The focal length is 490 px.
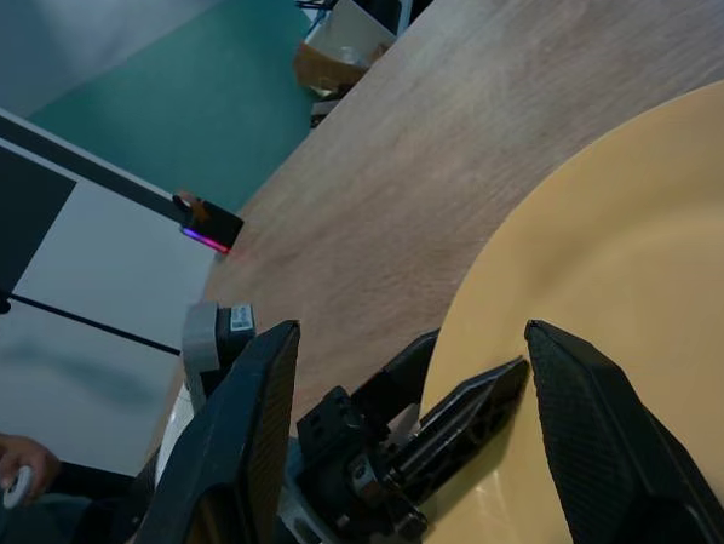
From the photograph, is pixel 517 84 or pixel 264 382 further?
pixel 517 84

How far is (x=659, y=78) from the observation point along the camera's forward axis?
0.216 m

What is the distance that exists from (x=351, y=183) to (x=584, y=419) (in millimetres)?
415

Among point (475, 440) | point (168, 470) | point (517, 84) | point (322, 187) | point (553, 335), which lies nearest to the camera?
point (168, 470)

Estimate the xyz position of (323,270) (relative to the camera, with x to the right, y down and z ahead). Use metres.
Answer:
(-0.034, -0.001, 0.443)

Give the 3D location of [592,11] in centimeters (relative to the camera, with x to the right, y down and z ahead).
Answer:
(13.0, -14.6, 27.7)

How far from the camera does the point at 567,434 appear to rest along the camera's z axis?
85 mm

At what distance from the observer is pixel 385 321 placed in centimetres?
32.0

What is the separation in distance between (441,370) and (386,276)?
0.145 m

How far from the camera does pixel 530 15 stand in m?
0.331

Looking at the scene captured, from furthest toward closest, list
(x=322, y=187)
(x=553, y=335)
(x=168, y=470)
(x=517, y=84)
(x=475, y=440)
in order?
(x=322, y=187), (x=517, y=84), (x=475, y=440), (x=553, y=335), (x=168, y=470)

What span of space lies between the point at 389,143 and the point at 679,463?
0.397 meters

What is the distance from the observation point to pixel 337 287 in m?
0.405

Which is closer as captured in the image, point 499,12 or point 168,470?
point 168,470

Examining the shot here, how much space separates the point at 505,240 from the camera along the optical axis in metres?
0.208

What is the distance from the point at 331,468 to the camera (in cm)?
17.9

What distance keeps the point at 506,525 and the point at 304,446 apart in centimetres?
7.8

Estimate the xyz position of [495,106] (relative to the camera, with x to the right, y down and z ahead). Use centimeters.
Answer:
(8.7, -10.8, 32.1)

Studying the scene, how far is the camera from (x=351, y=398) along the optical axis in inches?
9.13

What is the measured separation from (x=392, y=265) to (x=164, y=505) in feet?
0.928

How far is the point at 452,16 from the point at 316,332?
1.009 ft

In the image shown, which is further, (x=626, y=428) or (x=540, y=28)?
(x=540, y=28)

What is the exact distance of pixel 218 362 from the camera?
8.29 inches
